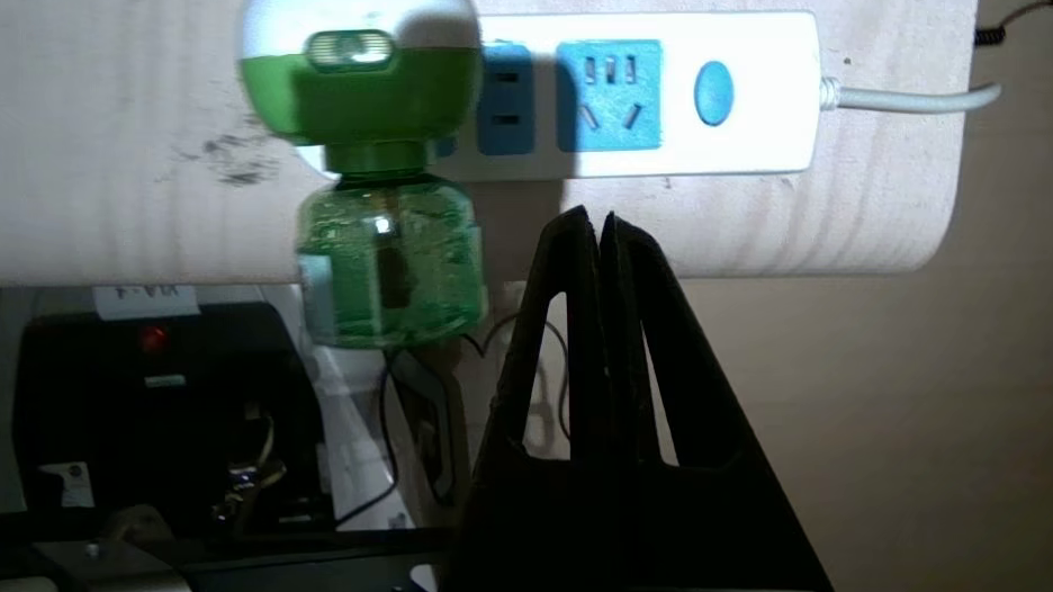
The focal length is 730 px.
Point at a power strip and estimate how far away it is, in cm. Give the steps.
Position in the image: (623, 92)
Endpoints: (624, 14), (626, 175)
Size in the image = sqrt((626 - 624)**2 + (175 - 14)**2) = 161 px
Physical size ~ 5.6 cm
Depth = focal length * physical size / size in the image = 730 * 5.6 / 161 = 25.4 cm
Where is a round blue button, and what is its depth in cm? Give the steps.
Position in the image: (713, 79)
Endpoints: (714, 61), (714, 125)
Size in the image = 125 - 61 = 64 px
Physical size ~ 2.2 cm
Depth = focal length * physical size / size in the image = 730 * 2.2 / 64 = 25.1 cm
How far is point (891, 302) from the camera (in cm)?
115.6
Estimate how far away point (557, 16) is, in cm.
25.8
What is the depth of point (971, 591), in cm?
127.0
